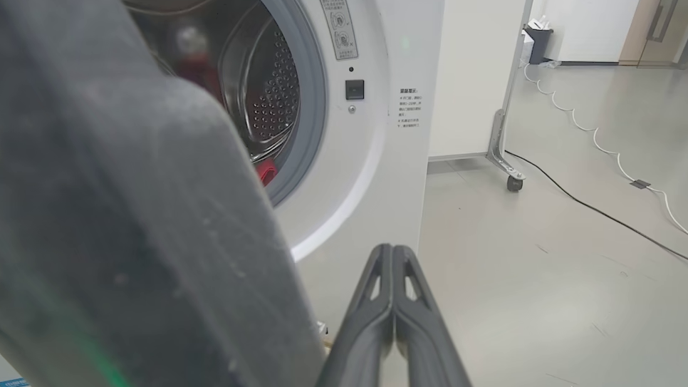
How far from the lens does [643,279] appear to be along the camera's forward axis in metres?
0.695

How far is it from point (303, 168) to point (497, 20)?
32.16 inches

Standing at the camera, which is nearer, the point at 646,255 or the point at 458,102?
the point at 646,255

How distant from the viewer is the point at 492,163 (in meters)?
1.159

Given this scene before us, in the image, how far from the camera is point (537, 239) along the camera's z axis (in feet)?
2.702

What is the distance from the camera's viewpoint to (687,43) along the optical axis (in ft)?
7.545

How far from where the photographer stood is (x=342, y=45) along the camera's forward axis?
1.050 ft

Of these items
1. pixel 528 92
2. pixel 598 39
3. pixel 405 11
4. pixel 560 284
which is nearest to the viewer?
pixel 405 11

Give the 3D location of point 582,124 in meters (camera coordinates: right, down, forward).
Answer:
(1.081, -0.314, 1.466)

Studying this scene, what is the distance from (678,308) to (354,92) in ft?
2.638

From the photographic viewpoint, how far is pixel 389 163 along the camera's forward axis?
390 mm

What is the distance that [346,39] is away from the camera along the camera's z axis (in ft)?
1.039

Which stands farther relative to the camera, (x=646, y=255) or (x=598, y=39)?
(x=598, y=39)

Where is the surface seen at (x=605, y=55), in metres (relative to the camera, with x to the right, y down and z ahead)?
(1.964, -1.042, 2.389)

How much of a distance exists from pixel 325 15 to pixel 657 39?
3234 mm

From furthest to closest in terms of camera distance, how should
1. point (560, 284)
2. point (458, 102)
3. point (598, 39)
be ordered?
1. point (598, 39)
2. point (458, 102)
3. point (560, 284)

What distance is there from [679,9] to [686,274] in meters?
2.681

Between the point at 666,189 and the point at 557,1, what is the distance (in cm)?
202.8

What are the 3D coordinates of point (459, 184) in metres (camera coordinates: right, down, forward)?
(0.356, -0.027, 1.045)

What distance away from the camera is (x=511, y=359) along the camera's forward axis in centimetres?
56.3

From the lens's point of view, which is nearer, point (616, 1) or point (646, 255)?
point (646, 255)

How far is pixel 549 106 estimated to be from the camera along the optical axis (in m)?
1.672

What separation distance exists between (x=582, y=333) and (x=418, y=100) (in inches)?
22.17
